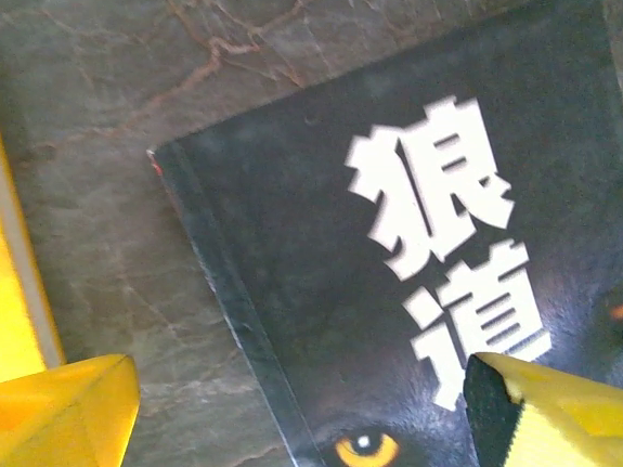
Question: Sweeping the yellow cartoon book at (4, 339) farther from the black wolf-cover book at (432, 207): fingers go on which side of the yellow cartoon book at (4, 339), right or left, in the camera view?
Answer: Right.

Question: In this photo, which way should my eyes move to go from the black wolf-cover book at (432, 207) to the yellow cartoon book at (4, 339), left or right?
Answer: Left.

